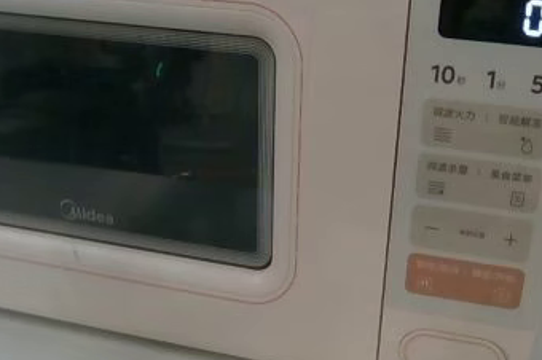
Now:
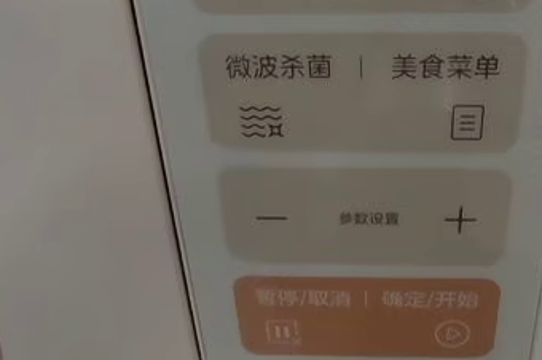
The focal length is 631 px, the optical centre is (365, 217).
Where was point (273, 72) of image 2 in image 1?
[445, 169]
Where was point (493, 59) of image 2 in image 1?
[530, 176]
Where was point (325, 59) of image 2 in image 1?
[466, 167]
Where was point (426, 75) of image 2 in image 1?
[503, 178]
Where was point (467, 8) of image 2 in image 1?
[522, 156]
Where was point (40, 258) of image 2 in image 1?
[327, 233]
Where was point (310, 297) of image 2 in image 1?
[440, 267]
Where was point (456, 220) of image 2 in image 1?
[509, 240]
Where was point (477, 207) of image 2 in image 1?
[517, 236]
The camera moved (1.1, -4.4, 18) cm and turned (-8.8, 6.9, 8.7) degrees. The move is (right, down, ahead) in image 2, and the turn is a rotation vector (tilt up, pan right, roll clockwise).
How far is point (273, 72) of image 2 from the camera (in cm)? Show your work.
Same point in image 1: (445, 169)
Lens distortion: small
Corrected for the turn = (445, 169) rotated by (8.8, -6.9, -8.7) degrees = (354, 64)
Disparity in x = 354 - 273 = 81 px
Pixels from centre = 354 - 365 = -11 px
Depth = (focal length × move right - pixels from centre × move ahead) / disparity = (631 × 1.1 - (-11) × 18) / 81 = (694.1 - (-198)) / 81 = 892.1 / 81 = 11.0 cm
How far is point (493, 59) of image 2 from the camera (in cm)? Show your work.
Same point in image 1: (530, 176)
Lens distortion: small
Corrected for the turn = (530, 176) rotated by (8.8, -6.9, -8.7) degrees = (439, 60)
Disparity in x = 439 - 493 = -54 px
Pixels from centre = 439 - 365 = 74 px
Depth = (focal length × move right - pixels from centre × move ahead) / disparity = (631 × 1.1 - 74 × 18) / (-54) = (694.1 - 1332) / (-54) = -637.9 / (-54) = 11.8 cm
